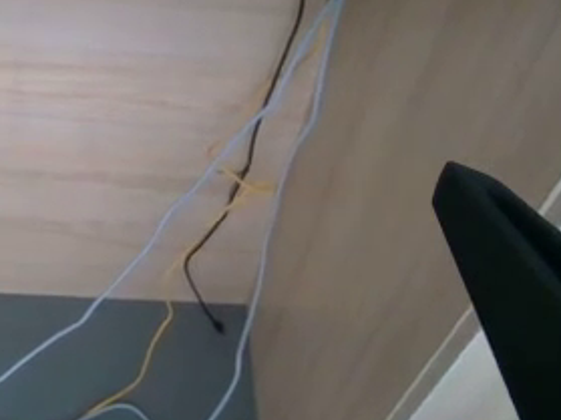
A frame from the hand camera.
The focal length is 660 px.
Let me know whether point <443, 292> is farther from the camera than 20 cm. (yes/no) yes
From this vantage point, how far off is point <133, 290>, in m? 1.244 m
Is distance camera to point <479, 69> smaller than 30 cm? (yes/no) no
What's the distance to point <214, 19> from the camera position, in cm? 87.2 cm
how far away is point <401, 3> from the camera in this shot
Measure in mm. 717 mm
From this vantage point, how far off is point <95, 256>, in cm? 116.7 cm
